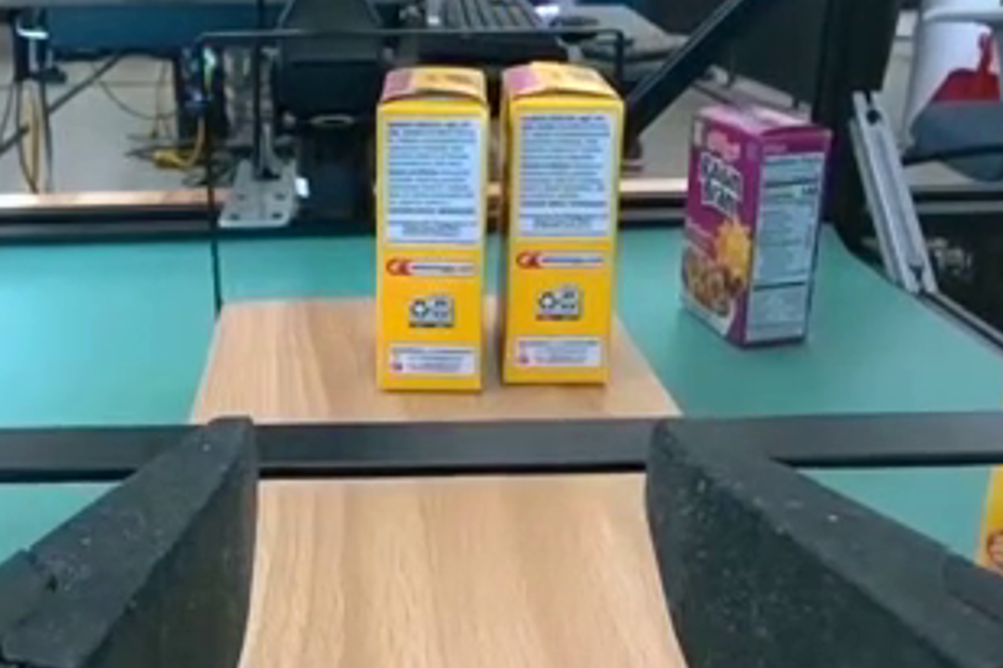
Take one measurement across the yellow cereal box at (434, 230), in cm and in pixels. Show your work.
Real span ≈ 4.3 cm
Opposite edges: (378, 230), (485, 230)
Span in pixels = 485 - 378 = 107 px
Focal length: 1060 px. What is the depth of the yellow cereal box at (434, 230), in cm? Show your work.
Distance = focal length × real span / span in pixels = 1060 × 4.3 / 107 = 42.6 cm
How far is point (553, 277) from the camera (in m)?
0.434
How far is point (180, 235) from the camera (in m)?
0.794
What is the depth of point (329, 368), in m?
0.467
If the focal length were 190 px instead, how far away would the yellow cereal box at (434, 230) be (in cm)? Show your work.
Distance = focal length × real span / span in pixels = 190 × 4.3 / 107 = 7.6 cm
